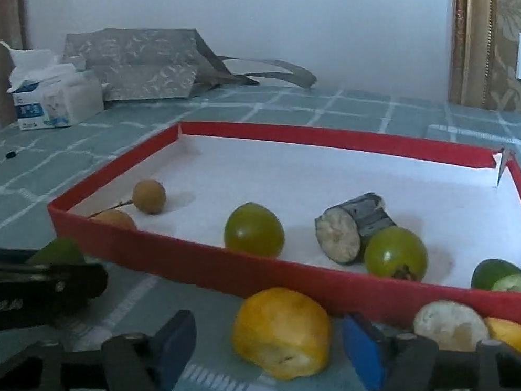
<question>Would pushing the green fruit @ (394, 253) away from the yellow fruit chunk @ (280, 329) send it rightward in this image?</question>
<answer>yes</answer>
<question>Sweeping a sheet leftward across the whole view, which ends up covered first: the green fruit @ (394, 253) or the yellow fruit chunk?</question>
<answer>the green fruit</answer>
